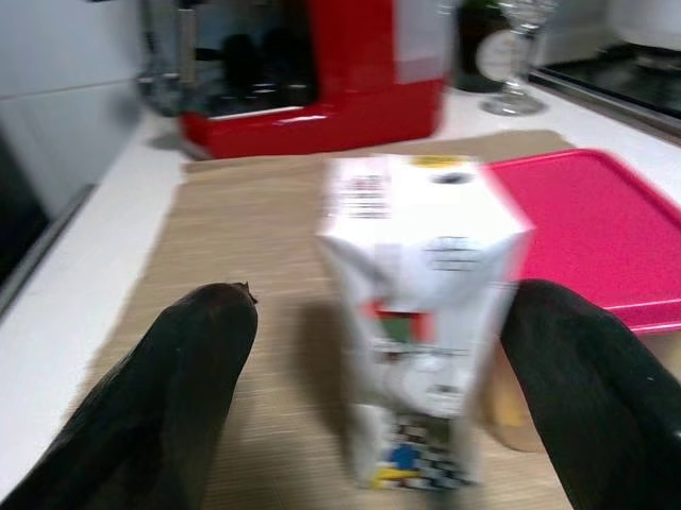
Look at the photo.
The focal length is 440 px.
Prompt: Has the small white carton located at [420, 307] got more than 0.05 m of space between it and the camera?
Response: yes

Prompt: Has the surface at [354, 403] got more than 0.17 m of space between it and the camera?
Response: no

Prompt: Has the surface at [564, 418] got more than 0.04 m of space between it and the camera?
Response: yes

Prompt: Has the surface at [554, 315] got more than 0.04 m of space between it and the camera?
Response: yes

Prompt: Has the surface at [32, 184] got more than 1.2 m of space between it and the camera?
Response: no

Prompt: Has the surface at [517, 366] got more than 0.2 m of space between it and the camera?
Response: no

